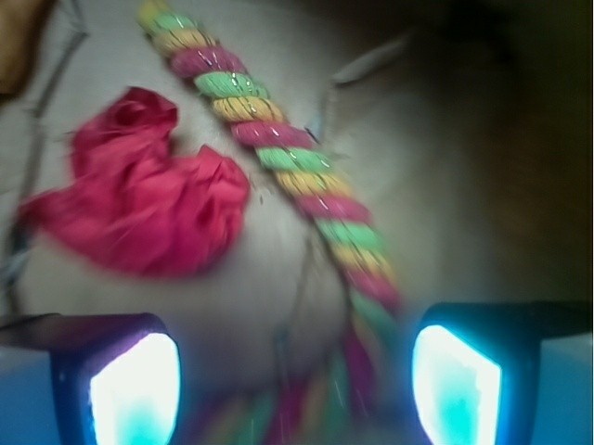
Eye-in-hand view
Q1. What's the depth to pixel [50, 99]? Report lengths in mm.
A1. Around 105 mm.

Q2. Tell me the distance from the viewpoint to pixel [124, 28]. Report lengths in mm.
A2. Around 108 mm.

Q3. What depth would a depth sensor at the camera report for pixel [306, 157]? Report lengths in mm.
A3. Around 106 mm.

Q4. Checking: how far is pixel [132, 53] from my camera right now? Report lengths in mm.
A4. Around 108 mm.

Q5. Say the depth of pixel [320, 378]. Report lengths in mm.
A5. Around 109 mm.

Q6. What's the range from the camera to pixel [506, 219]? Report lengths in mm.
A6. Around 109 mm.

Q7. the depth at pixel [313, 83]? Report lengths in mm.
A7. Around 115 mm.

